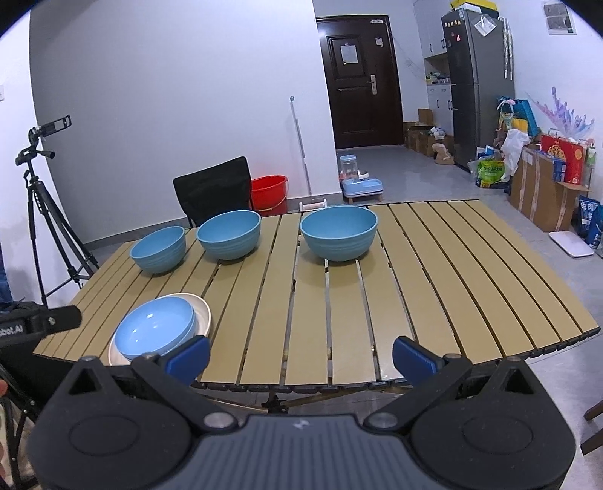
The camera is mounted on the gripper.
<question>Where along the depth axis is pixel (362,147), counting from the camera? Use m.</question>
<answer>About 3.82 m</answer>
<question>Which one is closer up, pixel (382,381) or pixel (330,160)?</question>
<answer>Pixel (382,381)</answer>
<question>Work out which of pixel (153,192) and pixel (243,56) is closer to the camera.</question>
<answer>Pixel (243,56)</answer>
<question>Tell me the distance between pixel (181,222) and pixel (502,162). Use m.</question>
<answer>About 2.86 m</answer>
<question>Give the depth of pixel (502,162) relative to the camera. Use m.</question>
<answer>About 1.89 m</answer>
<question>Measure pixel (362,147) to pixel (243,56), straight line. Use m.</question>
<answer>About 2.74 m</answer>
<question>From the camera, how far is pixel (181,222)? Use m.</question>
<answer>About 2.17 m</answer>
